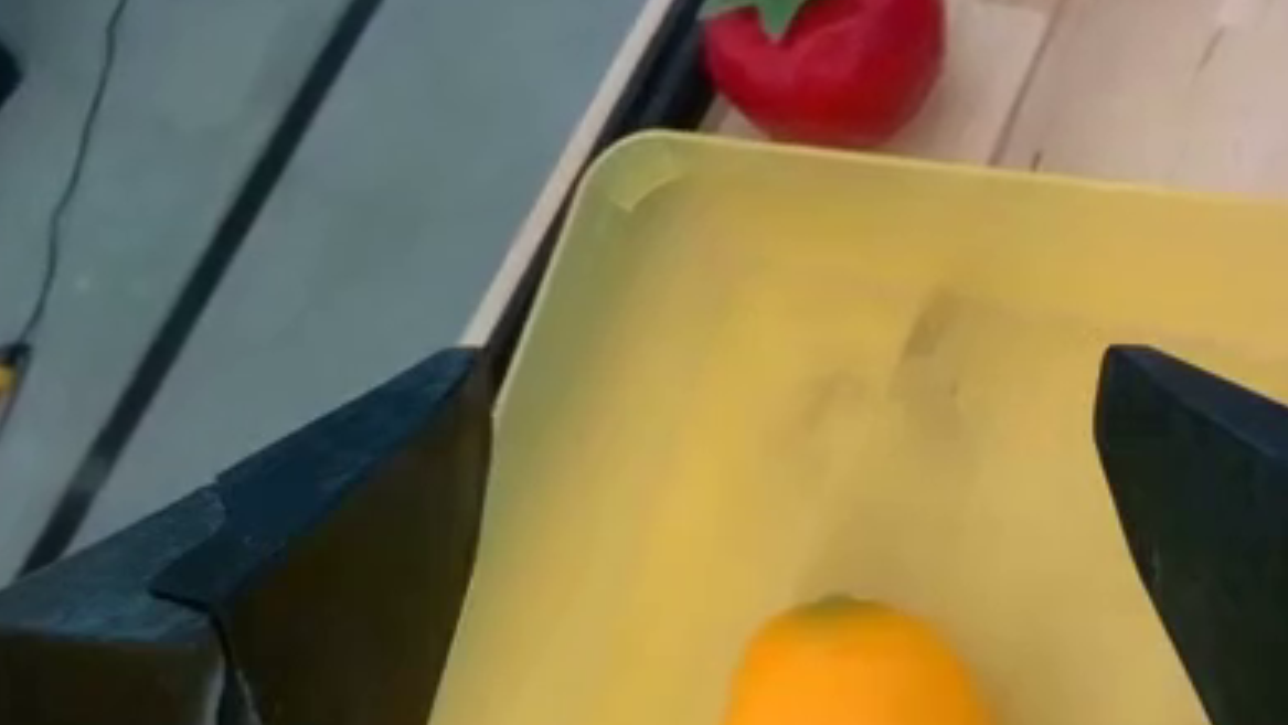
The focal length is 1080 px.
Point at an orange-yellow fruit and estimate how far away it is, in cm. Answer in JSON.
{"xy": [859, 723], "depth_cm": 20.8}
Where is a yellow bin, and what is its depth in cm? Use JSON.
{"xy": [829, 322], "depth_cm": 30.0}
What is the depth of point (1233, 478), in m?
0.083
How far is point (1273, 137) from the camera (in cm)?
27.4
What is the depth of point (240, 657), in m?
0.060
